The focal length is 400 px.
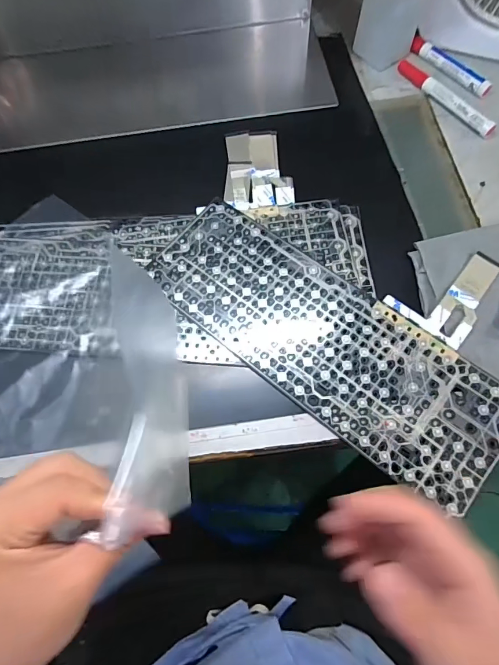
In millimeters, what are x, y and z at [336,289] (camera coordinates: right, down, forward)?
(82, -40, 376)

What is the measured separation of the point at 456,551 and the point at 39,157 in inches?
23.52

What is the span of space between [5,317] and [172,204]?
11.78 inches

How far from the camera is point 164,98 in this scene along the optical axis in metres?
0.582

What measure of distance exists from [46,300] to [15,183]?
218 millimetres

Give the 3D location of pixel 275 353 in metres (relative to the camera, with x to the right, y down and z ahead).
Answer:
(0.023, 0.019, 0.357)

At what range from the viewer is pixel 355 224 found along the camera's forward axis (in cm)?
40.8

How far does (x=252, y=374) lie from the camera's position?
35.3 cm

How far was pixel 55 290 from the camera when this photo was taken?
388 millimetres

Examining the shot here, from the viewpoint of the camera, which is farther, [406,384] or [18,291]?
[18,291]

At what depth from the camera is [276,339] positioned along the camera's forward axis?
14.24 inches

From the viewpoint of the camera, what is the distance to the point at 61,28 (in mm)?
508

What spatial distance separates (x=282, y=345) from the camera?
36.0cm

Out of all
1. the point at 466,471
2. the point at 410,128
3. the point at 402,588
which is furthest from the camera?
the point at 410,128

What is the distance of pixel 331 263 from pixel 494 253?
0.153m

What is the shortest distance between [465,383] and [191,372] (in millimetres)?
234

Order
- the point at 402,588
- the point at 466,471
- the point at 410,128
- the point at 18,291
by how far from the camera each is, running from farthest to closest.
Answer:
the point at 410,128 → the point at 18,291 → the point at 466,471 → the point at 402,588

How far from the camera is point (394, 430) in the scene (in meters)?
0.334

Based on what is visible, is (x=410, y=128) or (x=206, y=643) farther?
(x=410, y=128)

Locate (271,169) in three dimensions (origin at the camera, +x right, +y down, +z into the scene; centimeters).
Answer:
(2.4, -18.0, 44.1)

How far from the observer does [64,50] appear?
0.526 m

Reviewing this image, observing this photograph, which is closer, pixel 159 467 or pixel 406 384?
pixel 159 467

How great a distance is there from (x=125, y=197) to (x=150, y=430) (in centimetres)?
44.6
